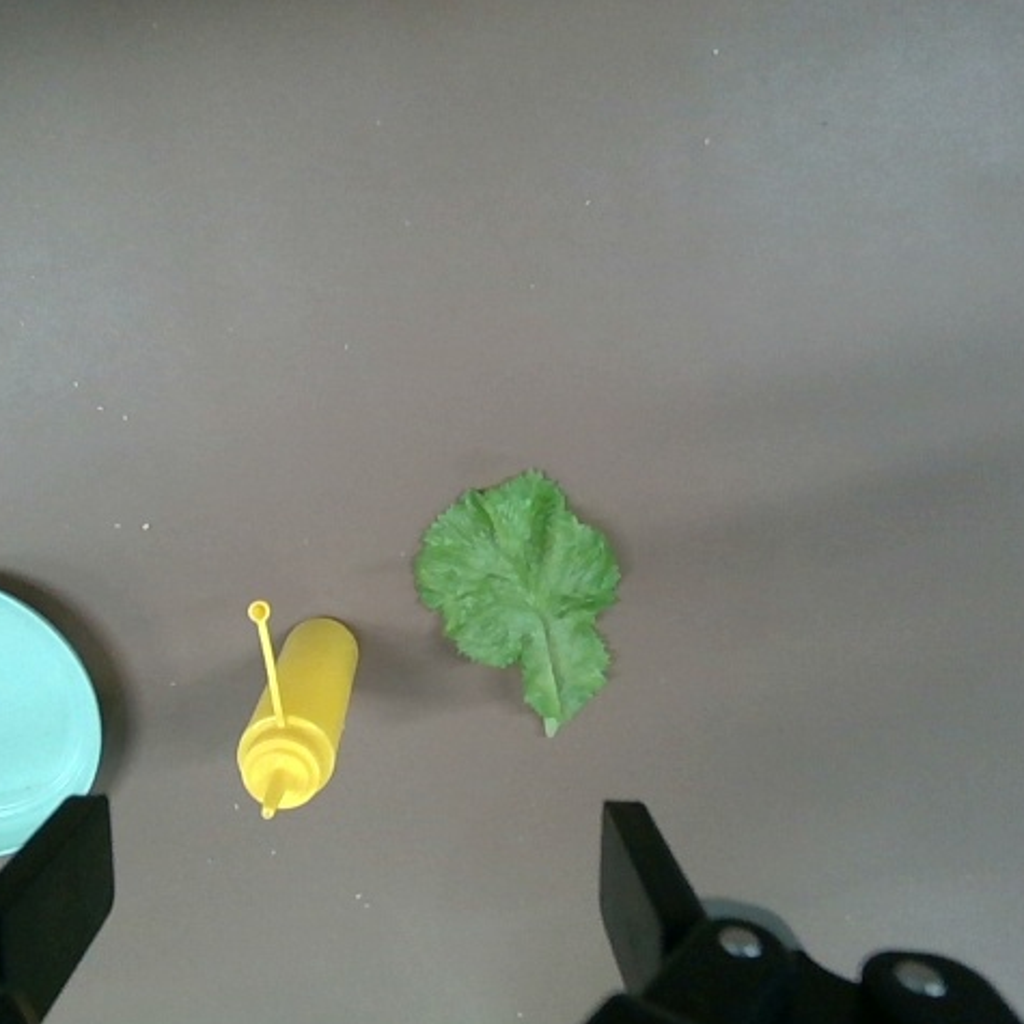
the lettuce leaf at 516,576 width (centimeters):
14.3
deeper of the lettuce leaf at 516,576 and the yellow squeeze bottle at 287,751:
lettuce leaf
